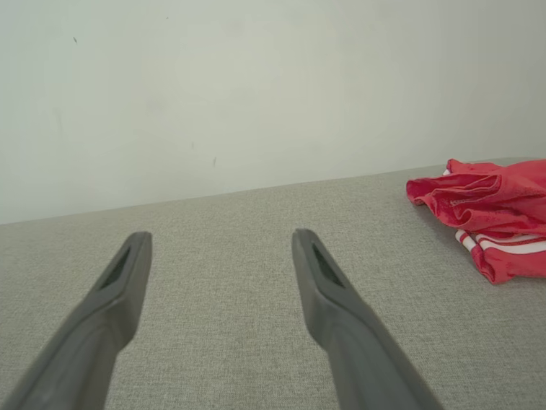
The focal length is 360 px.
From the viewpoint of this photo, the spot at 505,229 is 274 millimetres away.
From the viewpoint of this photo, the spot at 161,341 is 245 millimetres away.
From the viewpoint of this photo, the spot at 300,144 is 634 millimetres away.
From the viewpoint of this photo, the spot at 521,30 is 560 millimetres away.
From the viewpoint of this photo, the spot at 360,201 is 402 millimetres away.
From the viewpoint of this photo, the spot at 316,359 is 220 millimetres away.
